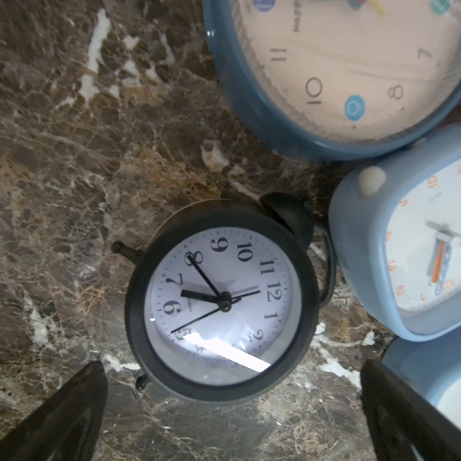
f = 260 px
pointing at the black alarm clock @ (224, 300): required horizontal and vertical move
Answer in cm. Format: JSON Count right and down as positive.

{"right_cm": -0.4, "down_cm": -0.8}

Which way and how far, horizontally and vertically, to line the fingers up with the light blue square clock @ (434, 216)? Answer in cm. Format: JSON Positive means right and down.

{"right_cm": 9.9, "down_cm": -3.6}

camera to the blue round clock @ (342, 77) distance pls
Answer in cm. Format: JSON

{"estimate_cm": 11.4}

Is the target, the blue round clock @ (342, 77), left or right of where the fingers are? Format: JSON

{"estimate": "right"}

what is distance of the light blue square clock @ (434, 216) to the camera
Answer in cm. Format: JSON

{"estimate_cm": 12.7}

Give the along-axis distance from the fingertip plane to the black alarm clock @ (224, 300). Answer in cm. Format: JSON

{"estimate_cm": 2.9}

